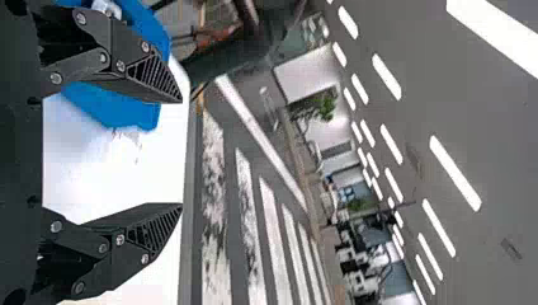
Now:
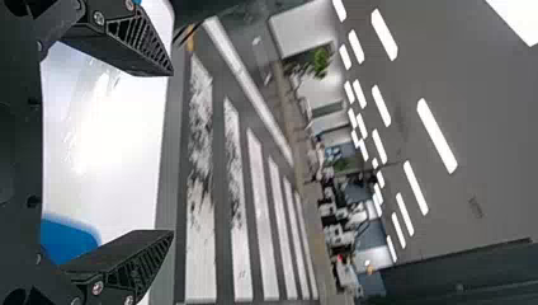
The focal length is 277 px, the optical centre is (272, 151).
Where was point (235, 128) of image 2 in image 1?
[247, 178]
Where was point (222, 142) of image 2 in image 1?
[235, 194]
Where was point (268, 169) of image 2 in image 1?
[282, 217]
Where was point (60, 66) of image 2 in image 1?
[82, 160]
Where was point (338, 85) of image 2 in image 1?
[345, 126]
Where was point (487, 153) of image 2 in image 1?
[513, 188]
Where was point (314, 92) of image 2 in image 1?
[321, 134]
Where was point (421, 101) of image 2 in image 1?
[433, 137]
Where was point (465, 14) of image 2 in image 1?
[465, 54]
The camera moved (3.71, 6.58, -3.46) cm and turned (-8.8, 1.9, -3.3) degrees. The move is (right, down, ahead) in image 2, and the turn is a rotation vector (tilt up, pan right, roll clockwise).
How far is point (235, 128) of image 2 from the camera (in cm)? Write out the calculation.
Same point in image 1: (247, 178)
Lens distortion: small
With the camera's turn undone = (247, 178) rotated by (8.8, -1.9, 3.3) degrees = (237, 134)
Shift in y = 134 - 128 = 6 px, too small to triangulate
Estimated depth ~ 345.4 cm
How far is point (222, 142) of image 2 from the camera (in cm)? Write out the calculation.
Same point in image 1: (235, 194)
Lens distortion: small
With the camera's turn undone = (235, 194) rotated by (8.8, -1.9, 3.3) degrees = (225, 149)
Shift in y = 149 - 142 = 7 px, too small to triangulate
Estimated depth ~ 295.2 cm
